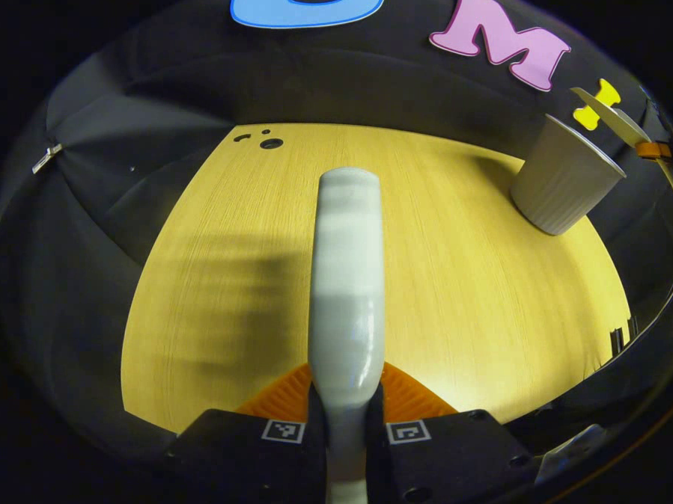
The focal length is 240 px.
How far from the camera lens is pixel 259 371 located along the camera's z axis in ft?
0.74

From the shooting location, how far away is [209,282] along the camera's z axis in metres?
0.29

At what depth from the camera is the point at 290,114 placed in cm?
56.1

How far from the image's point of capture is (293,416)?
0.08m

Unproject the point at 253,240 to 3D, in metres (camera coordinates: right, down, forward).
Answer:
(-0.123, -0.020, 0.338)

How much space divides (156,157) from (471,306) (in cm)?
83.8

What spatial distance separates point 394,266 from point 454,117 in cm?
53.1

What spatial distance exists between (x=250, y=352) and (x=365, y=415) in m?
0.19

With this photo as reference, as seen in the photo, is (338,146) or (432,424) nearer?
(432,424)

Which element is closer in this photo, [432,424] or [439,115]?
[432,424]

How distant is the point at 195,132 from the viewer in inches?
21.11

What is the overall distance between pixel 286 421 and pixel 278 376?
183mm

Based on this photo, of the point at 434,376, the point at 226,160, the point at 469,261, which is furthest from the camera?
the point at 226,160

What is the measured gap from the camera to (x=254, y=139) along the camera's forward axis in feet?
1.78

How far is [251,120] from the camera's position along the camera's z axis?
568 millimetres

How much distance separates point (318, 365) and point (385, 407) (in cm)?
3.9

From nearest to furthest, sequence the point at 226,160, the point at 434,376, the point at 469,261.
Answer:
the point at 434,376 < the point at 469,261 < the point at 226,160

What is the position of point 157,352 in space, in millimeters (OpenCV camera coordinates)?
(-231, 146, 218)

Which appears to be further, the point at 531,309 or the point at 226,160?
the point at 226,160

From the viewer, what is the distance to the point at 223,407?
19.2 centimetres

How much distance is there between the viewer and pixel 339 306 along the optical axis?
0.358ft

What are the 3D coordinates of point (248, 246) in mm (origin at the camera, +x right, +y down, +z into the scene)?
(-127, -9, 331)

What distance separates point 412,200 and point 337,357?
0.38 m
